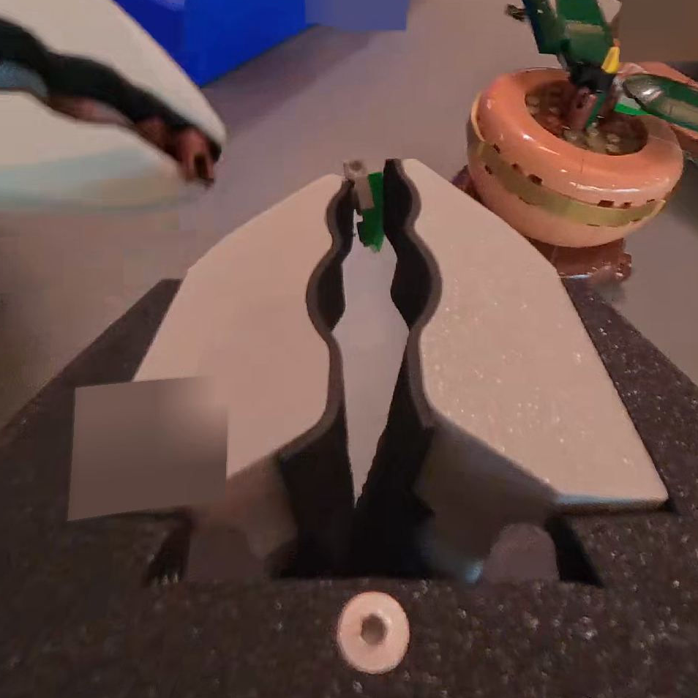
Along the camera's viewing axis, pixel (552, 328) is 0.085 metres out.
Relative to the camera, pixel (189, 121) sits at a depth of 0.140 metres.
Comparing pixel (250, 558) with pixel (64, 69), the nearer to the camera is pixel (250, 558).
